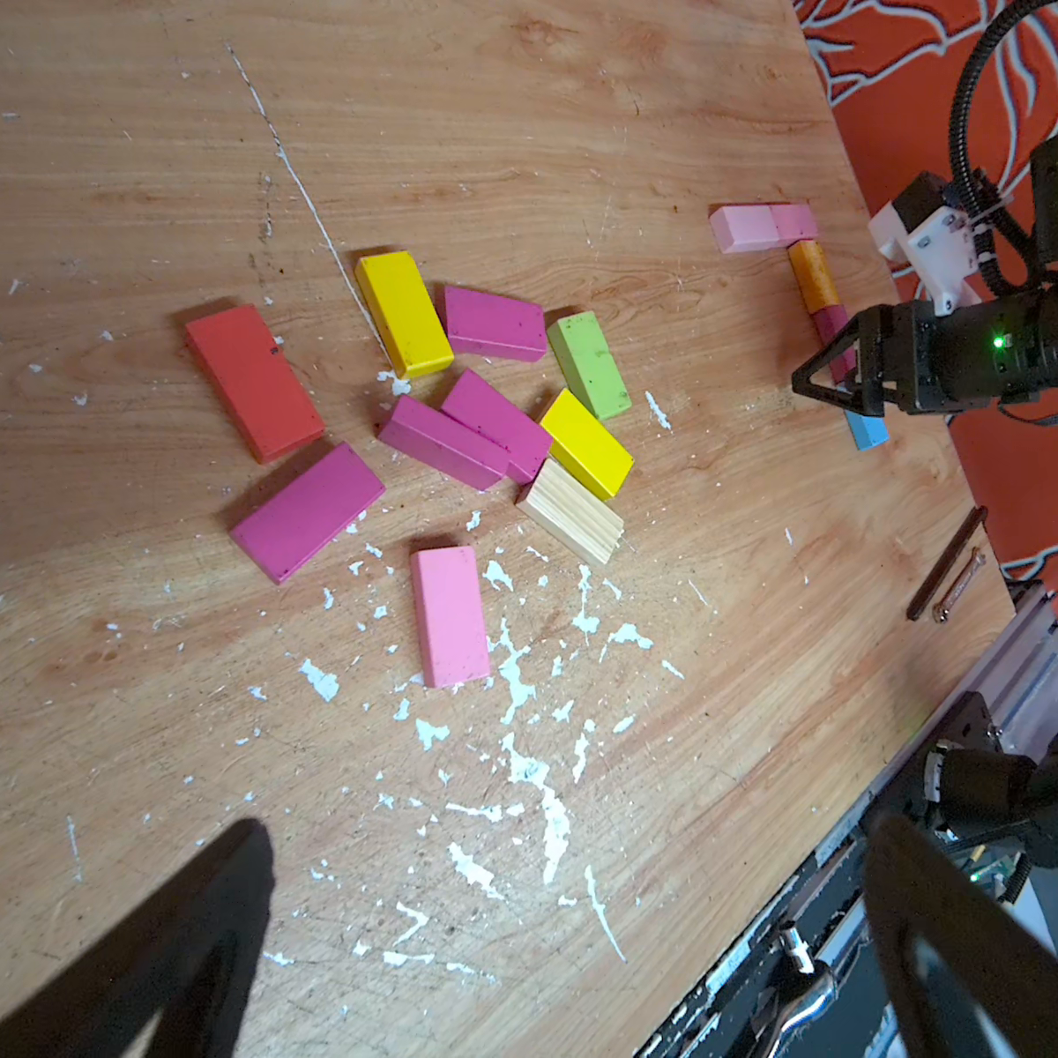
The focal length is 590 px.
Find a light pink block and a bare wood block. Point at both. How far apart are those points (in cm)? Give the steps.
Light pink block: pixel (450, 614), depth ≈ 28.0 cm
Bare wood block: pixel (570, 522), depth ≈ 32.5 cm
Gap in the image plane ≈ 7.0 cm
Depth gap = 32.5 − 28.0 = 4.5 cm
Distance = √(gap in the image plane² + depth gap²) = √(7.0² + 4.5²) = 8.3 cm
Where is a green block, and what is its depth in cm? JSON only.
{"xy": [588, 361], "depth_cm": 35.3}
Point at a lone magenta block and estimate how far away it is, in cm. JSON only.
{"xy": [307, 508], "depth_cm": 25.5}
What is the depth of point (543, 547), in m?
0.33
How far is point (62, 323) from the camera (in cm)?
23.4
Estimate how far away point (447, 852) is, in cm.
27.1
